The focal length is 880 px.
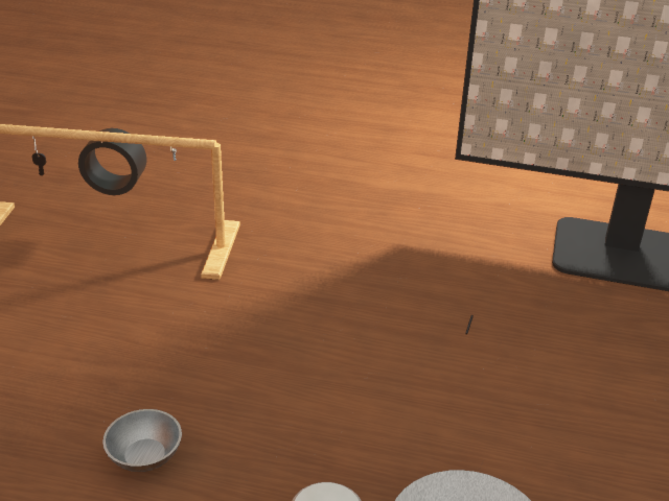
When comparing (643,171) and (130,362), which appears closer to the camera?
(130,362)

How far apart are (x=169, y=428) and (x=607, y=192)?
3.182ft

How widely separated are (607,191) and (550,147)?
310 millimetres

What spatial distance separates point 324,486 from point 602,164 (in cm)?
71.4

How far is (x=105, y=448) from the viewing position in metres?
1.056

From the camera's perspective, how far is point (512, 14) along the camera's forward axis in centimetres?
131.2

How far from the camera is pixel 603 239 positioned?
150.8cm

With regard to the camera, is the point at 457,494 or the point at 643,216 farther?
the point at 643,216

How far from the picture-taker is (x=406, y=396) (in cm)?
119.2

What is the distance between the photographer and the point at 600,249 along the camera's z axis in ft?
4.861

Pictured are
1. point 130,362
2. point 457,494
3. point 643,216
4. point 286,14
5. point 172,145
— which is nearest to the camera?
point 457,494

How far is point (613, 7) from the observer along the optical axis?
1269 mm

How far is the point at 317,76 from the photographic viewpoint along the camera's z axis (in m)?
2.074

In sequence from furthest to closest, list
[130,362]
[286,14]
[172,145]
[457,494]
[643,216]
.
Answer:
1. [286,14]
2. [643,216]
3. [172,145]
4. [130,362]
5. [457,494]

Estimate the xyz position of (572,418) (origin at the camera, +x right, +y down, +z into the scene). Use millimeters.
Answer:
(315, 222, 1167)

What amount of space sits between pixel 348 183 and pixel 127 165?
42.9cm

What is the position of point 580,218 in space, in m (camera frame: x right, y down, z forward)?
(0.436, -0.056, 1.563)

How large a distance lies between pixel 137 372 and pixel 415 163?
0.755 m

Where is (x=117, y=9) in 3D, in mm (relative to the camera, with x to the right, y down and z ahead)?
(-594, -659, 2414)

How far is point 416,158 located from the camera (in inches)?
69.05

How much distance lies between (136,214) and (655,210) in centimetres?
93.8

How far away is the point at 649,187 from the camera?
4.604 feet

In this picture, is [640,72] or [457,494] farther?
[640,72]
